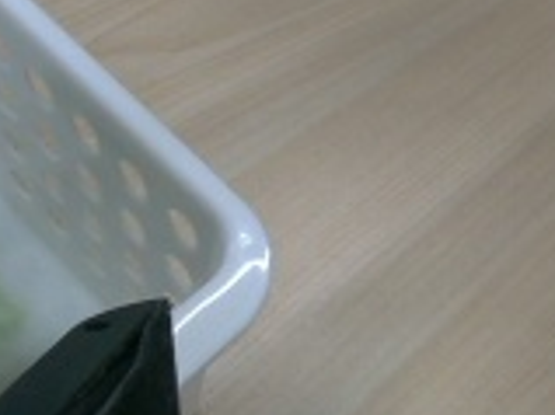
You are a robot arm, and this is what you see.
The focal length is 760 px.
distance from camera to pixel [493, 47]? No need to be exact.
31 centimeters
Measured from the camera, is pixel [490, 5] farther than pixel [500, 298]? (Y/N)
Y
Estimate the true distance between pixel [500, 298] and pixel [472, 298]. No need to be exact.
1 centimeter
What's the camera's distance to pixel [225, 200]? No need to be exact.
14 centimeters
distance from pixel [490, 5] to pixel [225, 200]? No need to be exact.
22 centimeters
